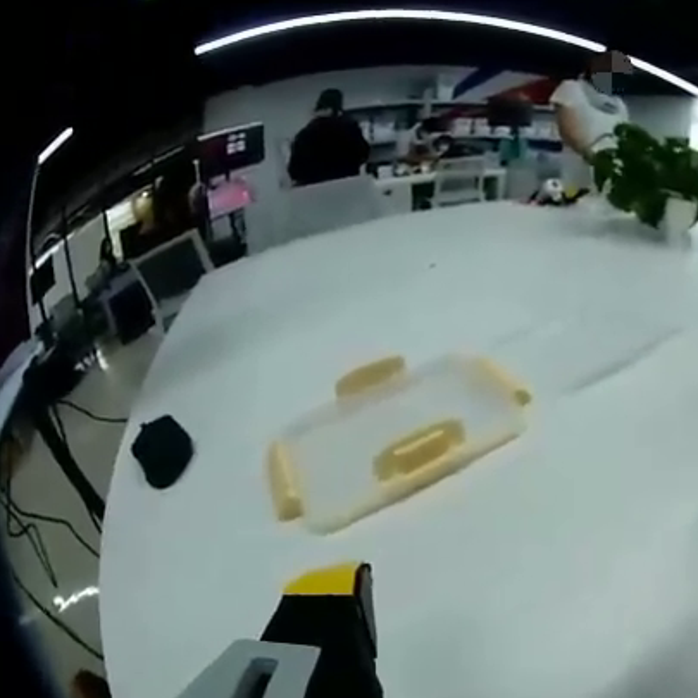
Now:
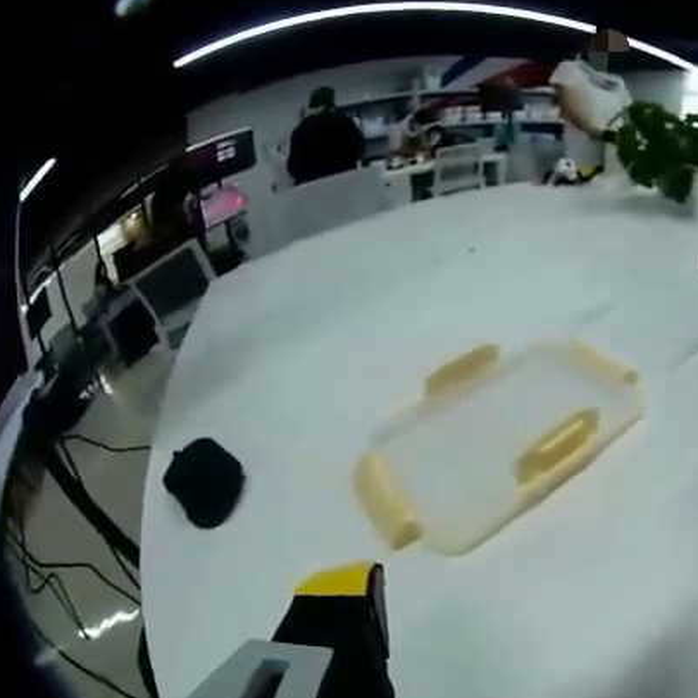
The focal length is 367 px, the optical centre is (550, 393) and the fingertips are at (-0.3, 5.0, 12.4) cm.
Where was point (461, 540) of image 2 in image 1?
[324, 521]
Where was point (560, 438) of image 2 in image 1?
[418, 444]
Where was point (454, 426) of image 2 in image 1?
[355, 426]
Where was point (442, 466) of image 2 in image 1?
[334, 459]
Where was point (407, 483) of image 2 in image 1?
[300, 470]
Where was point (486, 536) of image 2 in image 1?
[349, 521]
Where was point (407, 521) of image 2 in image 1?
[289, 498]
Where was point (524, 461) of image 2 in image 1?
[382, 460]
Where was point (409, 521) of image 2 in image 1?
[290, 498]
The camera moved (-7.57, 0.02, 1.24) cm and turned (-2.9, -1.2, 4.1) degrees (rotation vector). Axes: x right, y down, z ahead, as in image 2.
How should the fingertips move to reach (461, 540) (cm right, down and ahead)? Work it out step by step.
Match in image 1: (324, 521)
Lens distortion: too large to triangulate
Estimated depth ≈ 17.8 cm
Right of the camera ≈ -4.7 cm
Down from the camera ≈ 7.7 cm
Offset = (right, down, depth) − fingertips = (-4.7, 7.7, 17.8) − (-0.3, 5.0, 12.4) = (-4.4, 2.7, 5.4) cm
Between the fingers? no
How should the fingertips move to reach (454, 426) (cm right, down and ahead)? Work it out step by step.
Match in image 1: (355, 426)
Lens distortion: too large to triangulate
Estimated depth ≈ 24.1 cm
Right of the camera ≈ -6.5 cm
Down from the camera ≈ 2.2 cm
Offset = (right, down, depth) − fingertips = (-6.5, 2.2, 24.1) − (-0.3, 5.0, 12.4) = (-6.2, -2.8, 11.7) cm
Between the fingers? no
